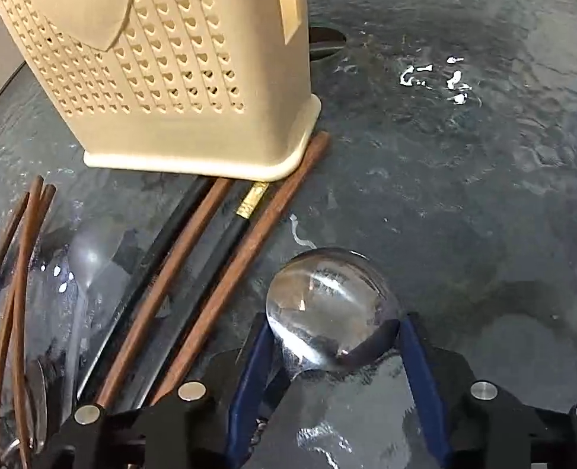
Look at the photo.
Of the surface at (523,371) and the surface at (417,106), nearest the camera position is the surface at (523,371).
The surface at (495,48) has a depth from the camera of 7 inches.
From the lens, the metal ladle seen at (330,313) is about 5 inches away.
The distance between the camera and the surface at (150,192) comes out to 7 inches.
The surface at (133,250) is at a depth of 6 inches.
